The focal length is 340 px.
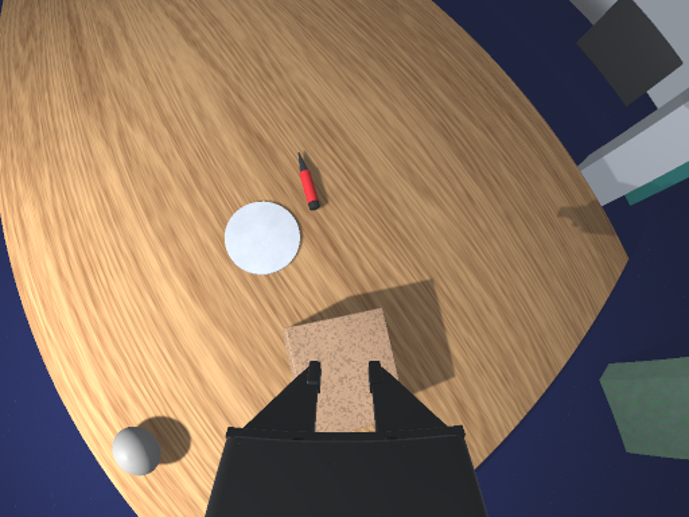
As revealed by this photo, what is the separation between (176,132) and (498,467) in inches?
54.89

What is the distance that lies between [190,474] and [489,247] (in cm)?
51.8

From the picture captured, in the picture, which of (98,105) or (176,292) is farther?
(98,105)

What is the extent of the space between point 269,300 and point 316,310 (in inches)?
2.27

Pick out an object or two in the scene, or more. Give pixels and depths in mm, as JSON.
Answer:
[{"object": "coaster", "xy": [261, 237], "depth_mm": 406}, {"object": "marker", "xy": [308, 185], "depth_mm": 427}, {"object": "box", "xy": [342, 365], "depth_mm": 328}, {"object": "ball", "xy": [136, 451], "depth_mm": 264}]

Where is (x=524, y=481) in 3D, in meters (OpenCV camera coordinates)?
(0.719, 0.891, 1.015)

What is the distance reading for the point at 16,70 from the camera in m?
0.370

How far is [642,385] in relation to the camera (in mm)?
984

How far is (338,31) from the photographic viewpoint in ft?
1.774

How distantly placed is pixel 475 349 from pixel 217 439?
357mm

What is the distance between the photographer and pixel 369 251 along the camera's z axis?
0.439 meters

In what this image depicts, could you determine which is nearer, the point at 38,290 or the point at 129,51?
the point at 38,290

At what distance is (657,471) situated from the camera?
3.944 feet

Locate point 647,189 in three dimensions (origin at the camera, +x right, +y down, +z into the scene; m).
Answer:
(1.855, -0.424, 1.449)

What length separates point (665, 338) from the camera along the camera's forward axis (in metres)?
1.446

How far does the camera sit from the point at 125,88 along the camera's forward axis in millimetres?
416

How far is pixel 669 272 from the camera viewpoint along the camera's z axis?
1.614 meters

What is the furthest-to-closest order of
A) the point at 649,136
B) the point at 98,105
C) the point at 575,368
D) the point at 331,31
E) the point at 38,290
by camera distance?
the point at 575,368 → the point at 649,136 → the point at 331,31 → the point at 98,105 → the point at 38,290
